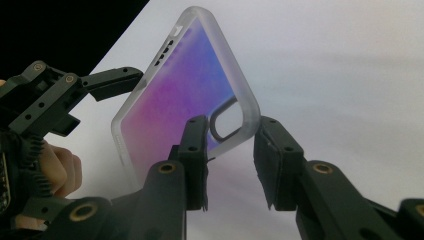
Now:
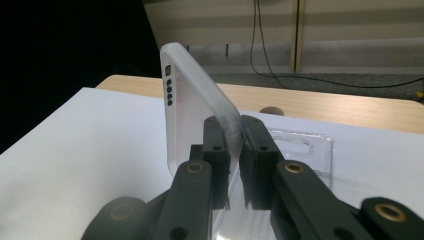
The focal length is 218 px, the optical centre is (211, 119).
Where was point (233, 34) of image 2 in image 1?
out of view
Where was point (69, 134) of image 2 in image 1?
[167, 28]
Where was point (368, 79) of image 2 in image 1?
out of view
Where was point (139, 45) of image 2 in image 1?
out of view
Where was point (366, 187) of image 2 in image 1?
out of view
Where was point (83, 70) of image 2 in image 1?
out of view
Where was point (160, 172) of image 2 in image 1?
[322, 55]
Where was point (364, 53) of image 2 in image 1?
out of view
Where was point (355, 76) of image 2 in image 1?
out of view
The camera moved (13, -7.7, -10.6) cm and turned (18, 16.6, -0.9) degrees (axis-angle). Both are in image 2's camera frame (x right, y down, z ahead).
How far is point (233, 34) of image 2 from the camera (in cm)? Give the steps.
In image 1: out of view, so can't triangulate
Depth: about 149.8 cm
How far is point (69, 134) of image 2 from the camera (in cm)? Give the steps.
In image 1: (167, 28)
Lens distortion: small
With the camera's turn undone = (167, 28) rotated by (-18, -16.6, 0.9) degrees = (102, 95)
Shift in y = 95 - 134 = -39 px
Pixels from centre = 95 - 119 = -24 px
Depth = (focal length * move down - pixels from centre * move ahead) / shift = (218 * (-7.7) - (-24) * (-10.6)) / (-39) = (-1678.6 - 254.4) / (-39) = -1933 / (-39) = 49.6 cm
